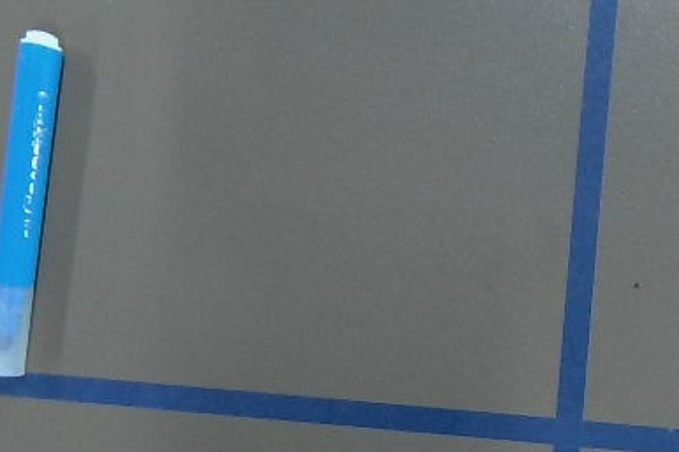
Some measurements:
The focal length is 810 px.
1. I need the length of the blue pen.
13.3cm.
